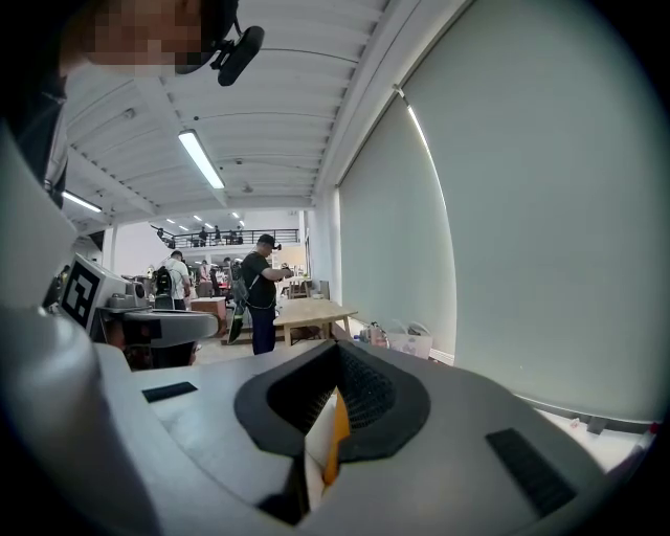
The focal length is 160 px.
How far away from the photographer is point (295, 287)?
4.024 m

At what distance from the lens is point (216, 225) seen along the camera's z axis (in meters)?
4.034

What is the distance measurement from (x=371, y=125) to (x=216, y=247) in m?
4.795

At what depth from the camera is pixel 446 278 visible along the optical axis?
82.2 centimetres

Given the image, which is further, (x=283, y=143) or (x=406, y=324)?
(x=283, y=143)

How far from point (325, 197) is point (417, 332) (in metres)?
2.354

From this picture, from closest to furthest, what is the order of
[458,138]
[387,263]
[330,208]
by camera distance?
[458,138], [387,263], [330,208]

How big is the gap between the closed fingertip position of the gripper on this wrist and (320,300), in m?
2.250

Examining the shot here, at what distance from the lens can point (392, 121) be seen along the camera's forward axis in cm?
105.9

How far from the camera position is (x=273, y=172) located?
7.909 ft

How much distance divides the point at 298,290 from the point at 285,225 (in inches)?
80.88

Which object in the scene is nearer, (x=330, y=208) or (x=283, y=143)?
(x=283, y=143)

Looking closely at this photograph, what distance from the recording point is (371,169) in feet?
4.888

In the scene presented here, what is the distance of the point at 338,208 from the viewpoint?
8.126ft

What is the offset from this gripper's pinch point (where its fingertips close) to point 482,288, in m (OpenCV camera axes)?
(0.692, 0.064, 0.479)

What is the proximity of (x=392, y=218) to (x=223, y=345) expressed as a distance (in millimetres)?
3164

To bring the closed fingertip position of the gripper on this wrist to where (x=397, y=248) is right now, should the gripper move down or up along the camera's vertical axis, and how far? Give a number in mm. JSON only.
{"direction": "up", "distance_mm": 175}

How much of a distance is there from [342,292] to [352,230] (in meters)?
0.961

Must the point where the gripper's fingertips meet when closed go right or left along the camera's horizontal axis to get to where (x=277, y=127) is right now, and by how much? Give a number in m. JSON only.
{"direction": "left", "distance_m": 0.697}

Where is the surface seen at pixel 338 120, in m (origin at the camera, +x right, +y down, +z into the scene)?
(0.027, -1.606, 1.426)

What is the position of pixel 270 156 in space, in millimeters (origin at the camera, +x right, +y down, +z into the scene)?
(-980, -1603, 2007)

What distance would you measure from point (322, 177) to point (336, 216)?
2.308ft

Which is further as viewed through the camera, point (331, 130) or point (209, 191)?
point (209, 191)

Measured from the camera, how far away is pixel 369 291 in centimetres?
170.0

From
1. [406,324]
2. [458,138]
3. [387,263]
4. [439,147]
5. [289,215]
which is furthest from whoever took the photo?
[289,215]

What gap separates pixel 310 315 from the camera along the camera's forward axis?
1.487 m

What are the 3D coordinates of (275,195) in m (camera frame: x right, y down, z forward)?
(-1.336, -1.515, 3.225)
